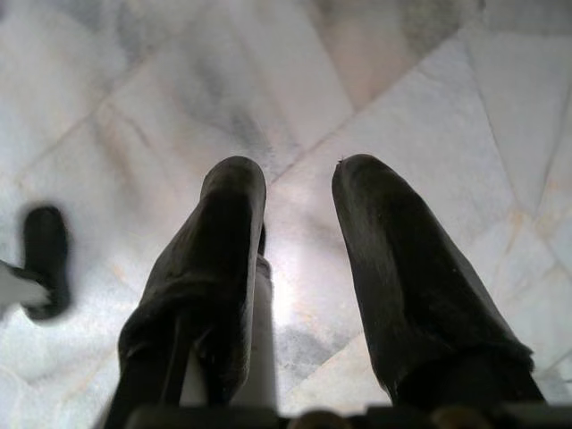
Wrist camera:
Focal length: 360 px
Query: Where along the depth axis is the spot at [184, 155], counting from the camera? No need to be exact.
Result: approximately 62 centimeters
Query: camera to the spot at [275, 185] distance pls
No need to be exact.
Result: approximately 64 centimeters
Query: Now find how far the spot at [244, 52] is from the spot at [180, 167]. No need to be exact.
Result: approximately 23 centimeters
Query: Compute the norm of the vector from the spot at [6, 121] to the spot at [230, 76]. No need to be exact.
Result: approximately 37 centimeters
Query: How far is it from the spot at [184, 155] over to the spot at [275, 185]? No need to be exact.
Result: approximately 17 centimeters
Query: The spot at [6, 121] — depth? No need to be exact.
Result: approximately 59 centimeters
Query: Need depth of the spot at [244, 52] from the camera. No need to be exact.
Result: approximately 61 centimeters
